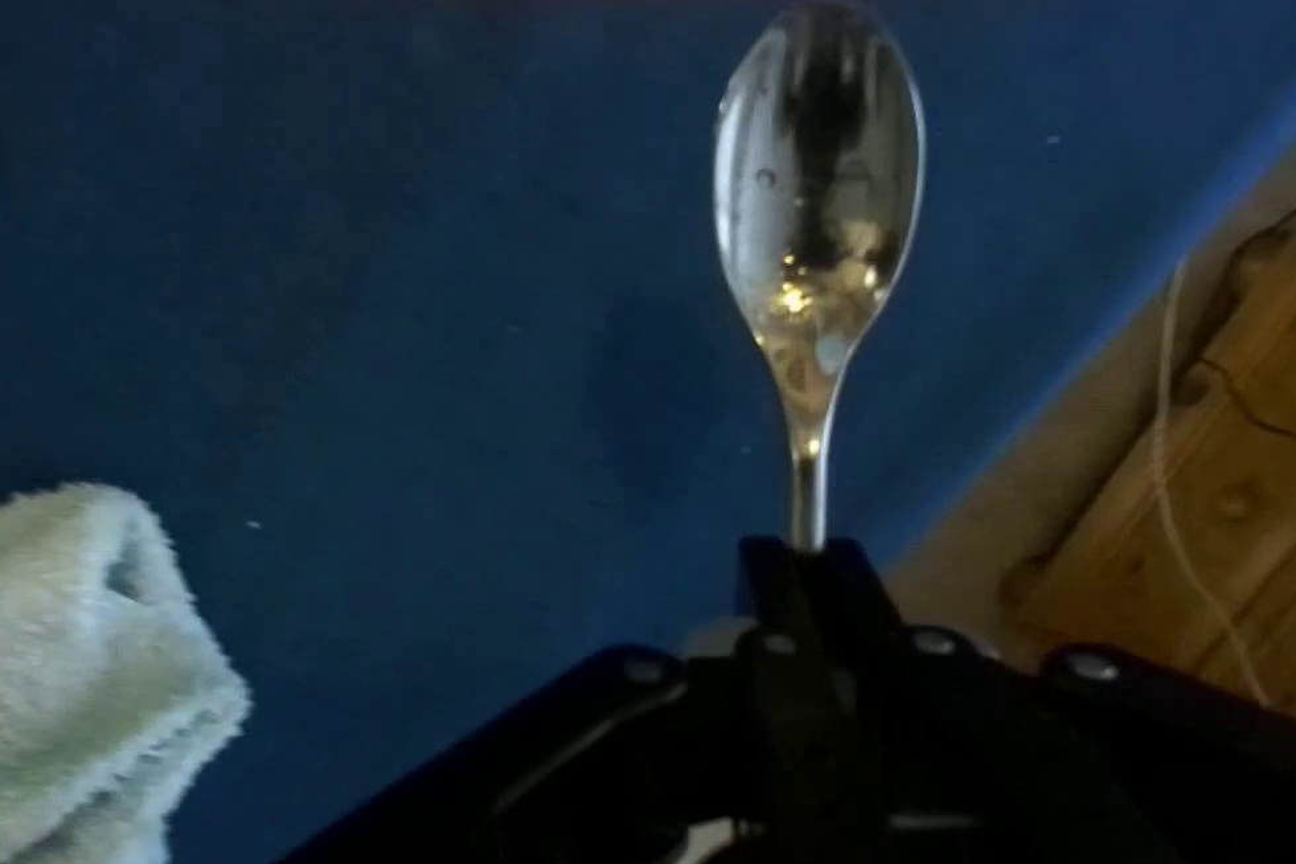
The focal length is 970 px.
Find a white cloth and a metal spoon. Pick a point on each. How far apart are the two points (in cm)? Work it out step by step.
White cloth: pixel (15, 688), depth ≈ 22.8 cm
Metal spoon: pixel (820, 172), depth ≈ 15.9 cm
Gap in the image plane ≈ 20.2 cm
Depth gap = 22.8 - 15.9 = 6.9 cm
Straight-line distance = sqrt(gap in the image plane^2 + depth gap^2) = sqrt(20.2^2 + 6.9^2) = 21.3 cm
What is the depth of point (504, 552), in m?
0.284
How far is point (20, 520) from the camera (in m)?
0.245
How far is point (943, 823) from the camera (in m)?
0.098
